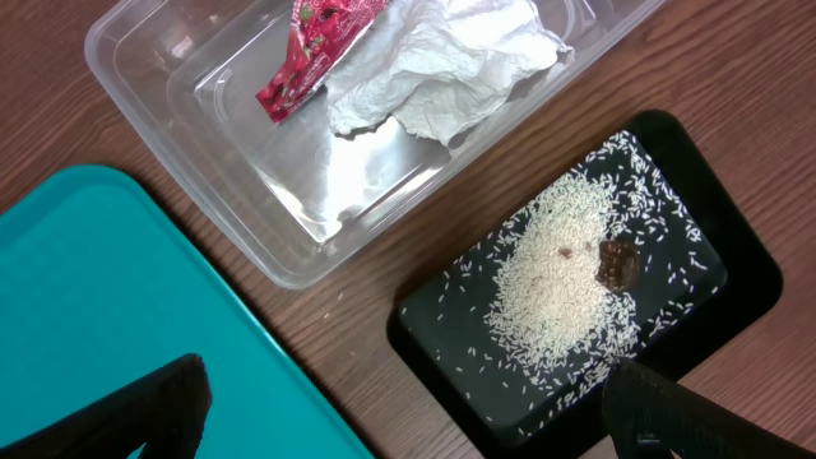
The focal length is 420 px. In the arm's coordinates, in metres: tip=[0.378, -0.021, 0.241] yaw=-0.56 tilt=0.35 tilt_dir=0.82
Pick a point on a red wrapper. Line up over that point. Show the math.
Red wrapper: pixel (329, 21)
Spot straight below the gripper: (384, 244)
Gap right in the picture ≈ -0.038 m
Gap up in the picture ≈ 0.161 m
Picture right, in the arm's axes = (cos(yaw), sin(yaw)) = (cos(-0.56), sin(-0.56)) = (0.847, -0.531)
Picture up, in the arm's axes = (-sin(yaw), cos(yaw)) = (0.531, 0.847)
Move = gap right × picture right + gap up × picture up = -0.038 × (0.847, -0.531) + 0.161 × (0.531, 0.847) = (0.053, 0.157) m
Target = tip + move = (0.378, -0.021) + (0.053, 0.157) = (0.431, 0.136) m
Distance to move = √(0.053² + 0.157²) = 0.166 m
Already lined up (within 0.02 m)? 0.166 ≥ 0.02, so no
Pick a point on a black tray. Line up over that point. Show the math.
Black tray: pixel (743, 274)
Spot straight below the gripper: (384, 244)
Gap right in the picture ≈ 0.302 m
Gap up in the picture ≈ -0.024 m
Picture right, in the arm's axes = (cos(yaw), sin(yaw)) = (cos(-0.56), sin(-0.56)) = (0.847, -0.531)
Picture up, in the arm's axes = (-sin(yaw), cos(yaw)) = (0.531, 0.847)
Move = gap right × picture right + gap up × picture up = 0.302 × (0.847, -0.531) + (-0.024) × (0.531, 0.847) = (0.243, -0.181) m
Target = tip + move = (0.378, -0.021) + (0.243, -0.181) = (0.621, -0.202) m
Distance to move = √(0.243² + (-0.181)²) = 0.303 m
Already lined up (within 0.02 m)? 0.303 ≥ 0.02, so no
